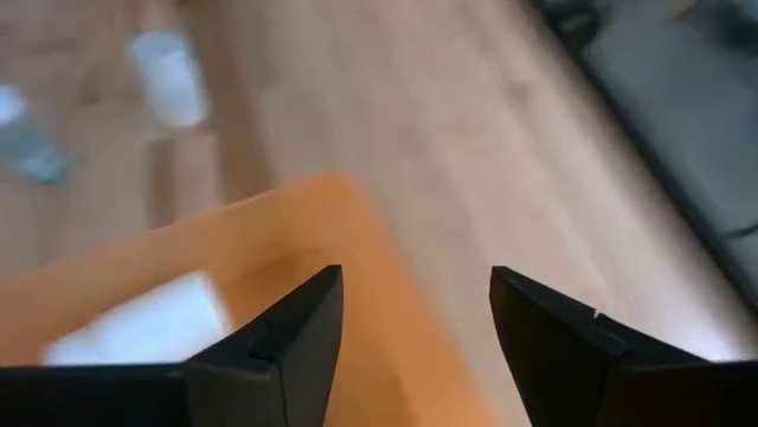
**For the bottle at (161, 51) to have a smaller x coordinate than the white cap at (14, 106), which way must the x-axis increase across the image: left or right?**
Left.

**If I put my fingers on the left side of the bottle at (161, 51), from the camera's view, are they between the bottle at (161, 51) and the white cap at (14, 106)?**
Yes.

